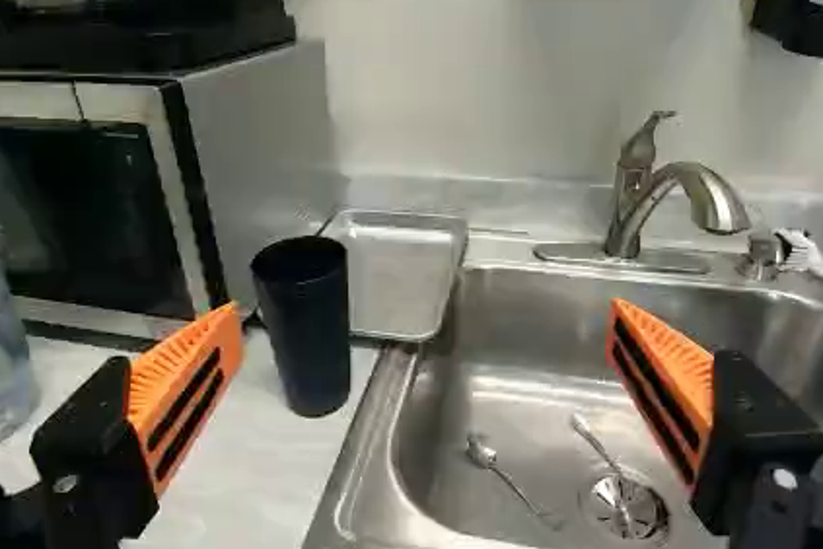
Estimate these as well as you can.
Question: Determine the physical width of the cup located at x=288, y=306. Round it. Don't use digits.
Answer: Eight centimetres

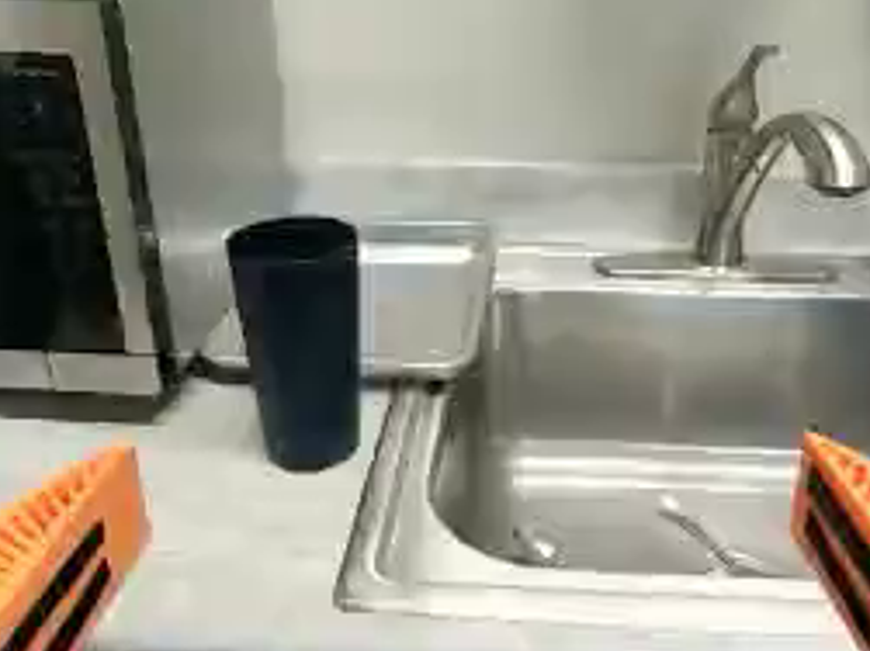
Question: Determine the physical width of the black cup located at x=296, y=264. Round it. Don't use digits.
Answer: Eight centimetres

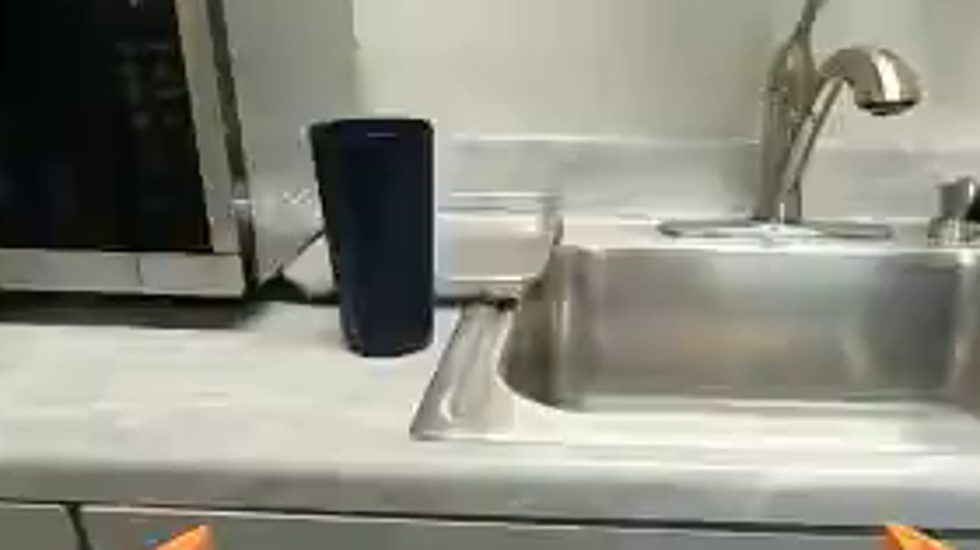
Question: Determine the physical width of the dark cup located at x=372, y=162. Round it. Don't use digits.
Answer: Eight centimetres

